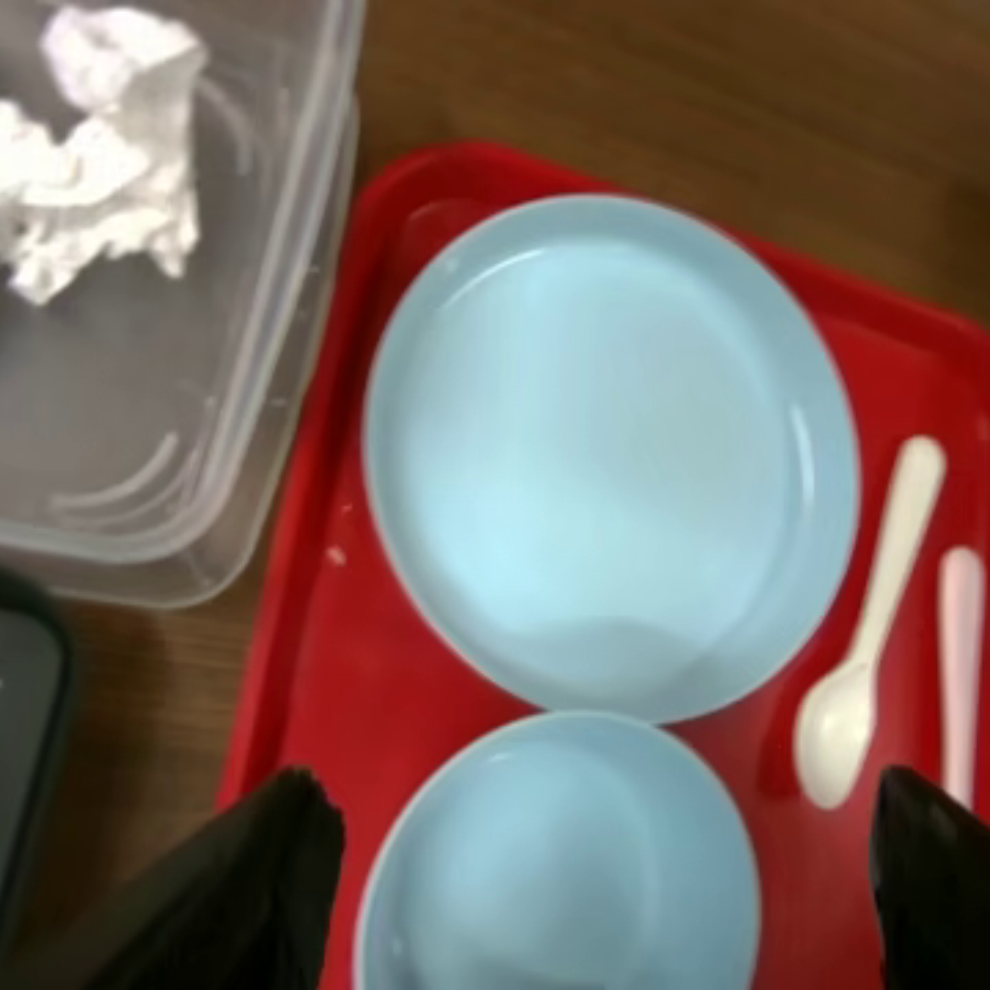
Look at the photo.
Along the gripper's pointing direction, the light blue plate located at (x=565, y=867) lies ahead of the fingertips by 13.6 cm.
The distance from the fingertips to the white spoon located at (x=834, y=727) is 25.9 cm.
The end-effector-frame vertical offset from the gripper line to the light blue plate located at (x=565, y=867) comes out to 16.3 cm down.
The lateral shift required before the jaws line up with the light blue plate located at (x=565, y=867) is 1.3 cm to the left.
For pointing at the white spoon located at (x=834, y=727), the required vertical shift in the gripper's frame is down.
